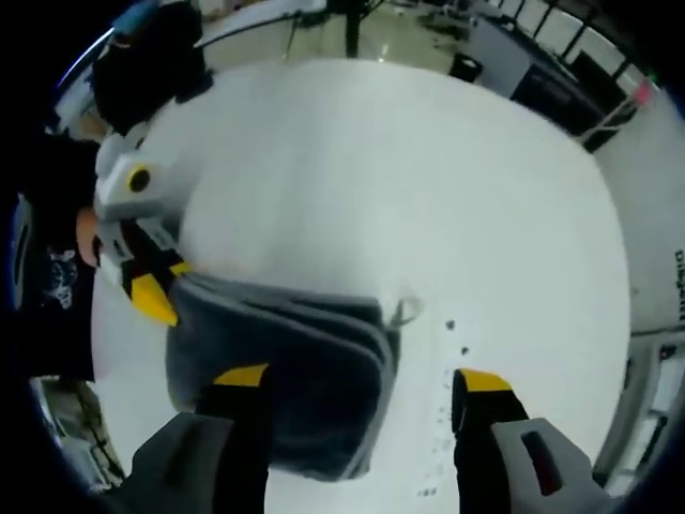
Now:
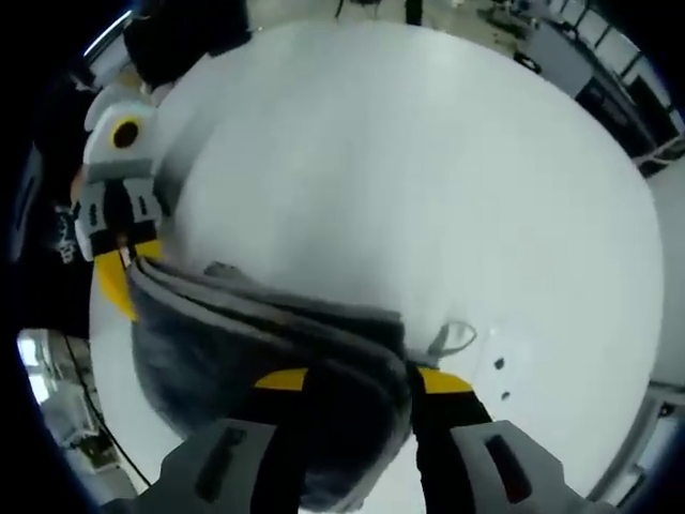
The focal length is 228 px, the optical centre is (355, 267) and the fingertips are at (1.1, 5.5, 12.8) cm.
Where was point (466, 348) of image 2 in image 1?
[421, 317]
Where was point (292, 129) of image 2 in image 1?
[265, 164]
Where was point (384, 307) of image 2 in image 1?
[361, 294]
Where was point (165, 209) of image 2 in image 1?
[175, 240]
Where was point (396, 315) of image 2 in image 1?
[374, 299]
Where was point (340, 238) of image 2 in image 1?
[313, 243]
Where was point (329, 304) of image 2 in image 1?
[326, 295]
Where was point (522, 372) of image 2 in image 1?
[480, 333]
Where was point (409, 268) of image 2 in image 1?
[367, 259]
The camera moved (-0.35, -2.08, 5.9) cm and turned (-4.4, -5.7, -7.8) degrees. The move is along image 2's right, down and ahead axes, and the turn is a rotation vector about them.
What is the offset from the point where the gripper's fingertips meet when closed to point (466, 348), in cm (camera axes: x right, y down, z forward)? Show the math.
Same point in image 1: (421, 317)
Lens distortion: too large to triangulate
Depth ~ 15.1 cm
Right of the camera ~ 8.4 cm
Down from the camera ~ 6.2 cm
Offset = (right, down, depth) - fingertips = (8.4, 6.2, 15.1) - (1.1, 5.5, 12.8) = (7.3, 0.7, 2.3) cm
Between the fingers? no
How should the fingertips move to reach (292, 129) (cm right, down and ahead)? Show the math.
Same point in image 1: (265, 164)
Lens distortion: too large to triangulate
Depth ~ 18.2 cm
Right of the camera ~ -6.0 cm
Down from the camera ~ -13.2 cm
Offset = (right, down, depth) - fingertips = (-6.0, -13.2, 18.2) - (1.1, 5.5, 12.8) = (-7.1, -18.7, 5.4) cm
Between the fingers? no
